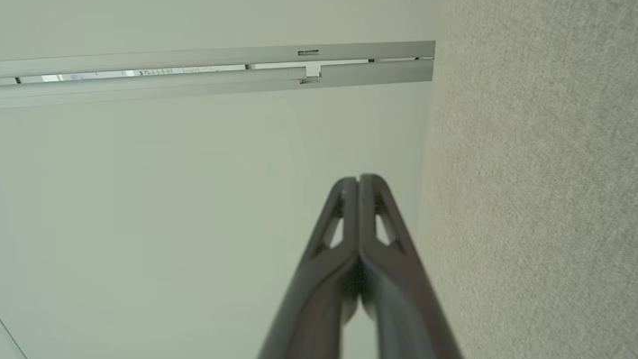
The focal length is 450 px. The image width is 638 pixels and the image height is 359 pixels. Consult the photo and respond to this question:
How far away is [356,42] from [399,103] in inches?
5.36

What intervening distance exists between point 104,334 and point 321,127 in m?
0.68

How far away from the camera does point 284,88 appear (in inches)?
29.70

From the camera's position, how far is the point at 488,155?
0.952 ft

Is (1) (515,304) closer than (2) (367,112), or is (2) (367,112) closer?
(1) (515,304)

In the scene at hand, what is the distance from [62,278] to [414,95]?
2.567ft

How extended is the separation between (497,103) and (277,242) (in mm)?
709

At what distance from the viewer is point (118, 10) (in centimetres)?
67.6

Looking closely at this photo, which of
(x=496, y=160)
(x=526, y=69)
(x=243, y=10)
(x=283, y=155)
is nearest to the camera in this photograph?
(x=526, y=69)

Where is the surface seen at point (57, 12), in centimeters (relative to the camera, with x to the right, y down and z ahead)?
(-39.5, -25.2, 67.1)

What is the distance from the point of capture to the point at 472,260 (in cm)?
34.0

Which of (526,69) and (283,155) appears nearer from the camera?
(526,69)

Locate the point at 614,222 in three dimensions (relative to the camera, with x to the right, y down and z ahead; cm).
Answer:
(12.1, 1.8, 17.6)

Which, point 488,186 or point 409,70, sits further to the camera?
point 409,70

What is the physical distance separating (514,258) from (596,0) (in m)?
0.15

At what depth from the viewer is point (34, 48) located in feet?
2.29

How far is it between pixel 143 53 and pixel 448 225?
56.0 cm

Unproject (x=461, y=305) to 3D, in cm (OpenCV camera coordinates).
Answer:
(12.0, 10.6, 37.5)

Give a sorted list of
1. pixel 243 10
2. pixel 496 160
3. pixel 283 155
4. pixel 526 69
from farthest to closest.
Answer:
pixel 283 155, pixel 243 10, pixel 496 160, pixel 526 69

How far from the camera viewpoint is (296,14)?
69.9 centimetres

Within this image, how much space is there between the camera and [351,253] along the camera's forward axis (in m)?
0.08

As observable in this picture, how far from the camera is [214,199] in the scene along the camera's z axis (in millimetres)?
857

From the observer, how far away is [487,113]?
289 mm
